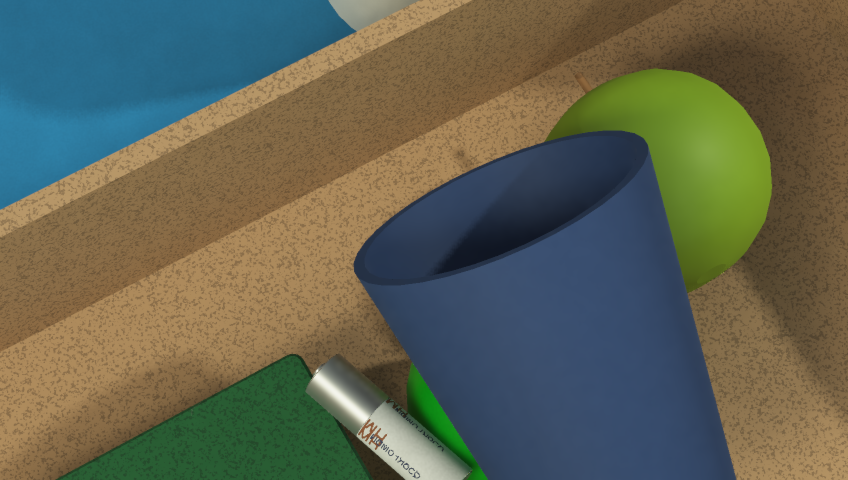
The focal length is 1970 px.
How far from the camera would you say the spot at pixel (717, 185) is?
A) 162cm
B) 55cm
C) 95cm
B
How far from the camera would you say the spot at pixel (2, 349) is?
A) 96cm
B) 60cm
B
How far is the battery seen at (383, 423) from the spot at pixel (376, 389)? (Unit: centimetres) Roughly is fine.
1cm.
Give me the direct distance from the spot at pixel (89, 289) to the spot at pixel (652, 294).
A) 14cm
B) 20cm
B
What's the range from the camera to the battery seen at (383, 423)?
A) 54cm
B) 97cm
A
